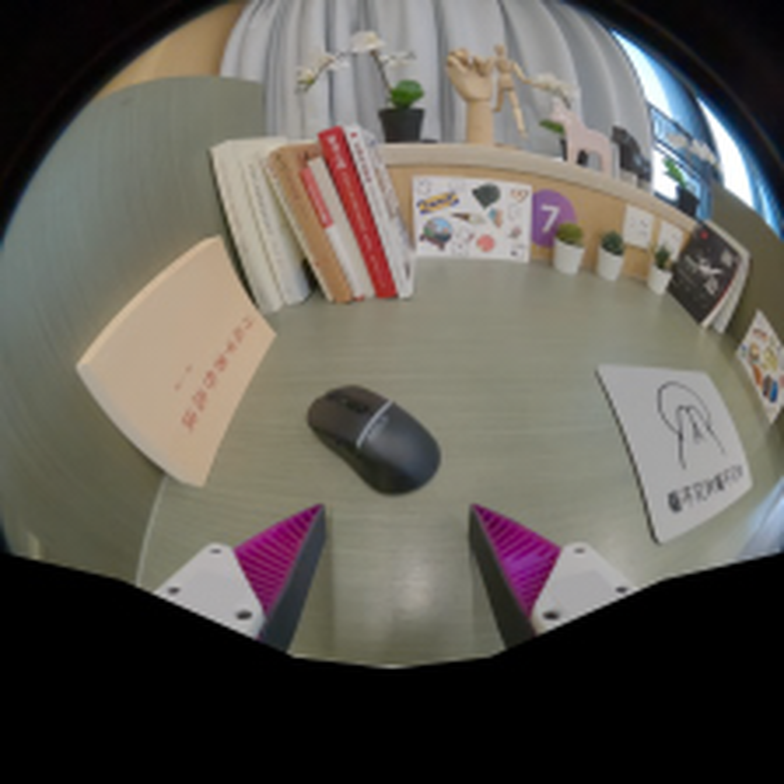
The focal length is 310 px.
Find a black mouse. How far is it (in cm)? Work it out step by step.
Pixel: (383, 442)
Opposite edges: (350, 461), (400, 411)
Span in pixels = sqrt((400 - 350)^2 + (461 - 411)^2) = 71 px
Actual span: about 4.8 cm
Distance = focal length * actual span / span in pixels = 310 * 4.8 / 71 = 21.0 cm
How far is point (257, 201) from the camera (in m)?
0.296
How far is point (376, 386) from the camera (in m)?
0.285
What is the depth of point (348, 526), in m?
0.194
